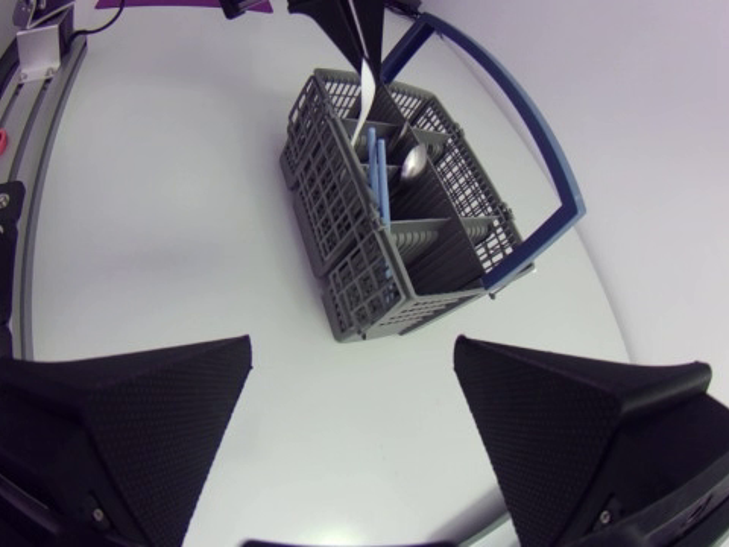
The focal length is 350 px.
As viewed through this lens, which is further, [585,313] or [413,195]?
[585,313]

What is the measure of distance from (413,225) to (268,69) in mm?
352

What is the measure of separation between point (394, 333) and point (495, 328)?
15.7cm

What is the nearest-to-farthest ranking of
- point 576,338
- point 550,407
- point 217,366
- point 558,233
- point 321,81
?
point 550,407 < point 217,366 < point 558,233 < point 321,81 < point 576,338

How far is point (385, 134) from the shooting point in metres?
0.290

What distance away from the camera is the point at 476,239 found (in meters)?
0.309

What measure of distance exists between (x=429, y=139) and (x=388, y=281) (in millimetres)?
180

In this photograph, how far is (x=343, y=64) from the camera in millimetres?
512

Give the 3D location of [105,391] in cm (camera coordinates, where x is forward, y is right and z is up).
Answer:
(4.1, -4.1, -1.9)

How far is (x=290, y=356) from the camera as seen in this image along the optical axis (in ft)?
0.889

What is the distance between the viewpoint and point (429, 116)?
1.156 feet

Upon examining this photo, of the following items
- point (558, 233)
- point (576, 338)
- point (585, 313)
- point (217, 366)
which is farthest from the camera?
point (585, 313)

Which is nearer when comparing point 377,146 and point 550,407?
point 550,407

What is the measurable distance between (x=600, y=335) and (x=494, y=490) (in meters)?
0.397

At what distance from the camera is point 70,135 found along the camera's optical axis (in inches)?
9.46

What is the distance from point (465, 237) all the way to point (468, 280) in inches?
1.24

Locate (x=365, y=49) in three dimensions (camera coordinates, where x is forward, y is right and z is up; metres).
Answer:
(0.194, 0.001, 0.148)

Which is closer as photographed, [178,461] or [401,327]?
[178,461]

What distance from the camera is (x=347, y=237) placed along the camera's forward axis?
247 mm

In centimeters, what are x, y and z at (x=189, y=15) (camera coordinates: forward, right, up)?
(40.1, -29.3, 42.7)

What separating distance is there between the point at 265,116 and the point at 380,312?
0.954ft

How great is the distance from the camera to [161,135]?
295mm

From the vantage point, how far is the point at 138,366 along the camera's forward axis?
5.5 cm
